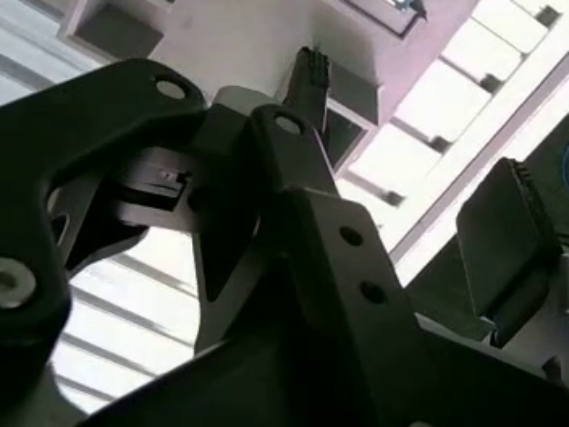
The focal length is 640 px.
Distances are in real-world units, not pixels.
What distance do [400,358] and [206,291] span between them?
0.044 meters

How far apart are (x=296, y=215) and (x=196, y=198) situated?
1.01 inches

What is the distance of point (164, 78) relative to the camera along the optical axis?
0.112 metres

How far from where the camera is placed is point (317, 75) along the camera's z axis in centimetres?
14.0

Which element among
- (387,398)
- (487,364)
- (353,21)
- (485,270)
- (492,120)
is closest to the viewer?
(387,398)

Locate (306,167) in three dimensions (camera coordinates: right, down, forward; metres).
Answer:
(0.004, -0.008, 0.105)

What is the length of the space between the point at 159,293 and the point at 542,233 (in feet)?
0.973

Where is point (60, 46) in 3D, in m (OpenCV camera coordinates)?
(-0.104, -0.078, 0.307)

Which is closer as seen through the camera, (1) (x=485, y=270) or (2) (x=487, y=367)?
(2) (x=487, y=367)

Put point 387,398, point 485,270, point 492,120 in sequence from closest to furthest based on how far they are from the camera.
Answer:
1. point 387,398
2. point 485,270
3. point 492,120

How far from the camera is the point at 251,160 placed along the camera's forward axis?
0.352ft

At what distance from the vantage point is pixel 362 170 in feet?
1.081

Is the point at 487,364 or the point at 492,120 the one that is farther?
the point at 492,120

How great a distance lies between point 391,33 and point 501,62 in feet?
0.197

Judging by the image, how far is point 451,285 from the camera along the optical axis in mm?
1485

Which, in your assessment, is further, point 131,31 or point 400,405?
point 131,31

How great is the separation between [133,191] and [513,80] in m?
0.235

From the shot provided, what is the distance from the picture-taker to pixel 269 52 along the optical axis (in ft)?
0.948

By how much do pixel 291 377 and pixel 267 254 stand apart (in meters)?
0.022

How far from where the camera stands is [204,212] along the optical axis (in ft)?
0.366

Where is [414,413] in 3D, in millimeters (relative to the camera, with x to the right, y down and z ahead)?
(14, 21, 67)

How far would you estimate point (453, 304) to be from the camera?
1.521 meters

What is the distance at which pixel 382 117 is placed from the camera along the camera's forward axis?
0.303m
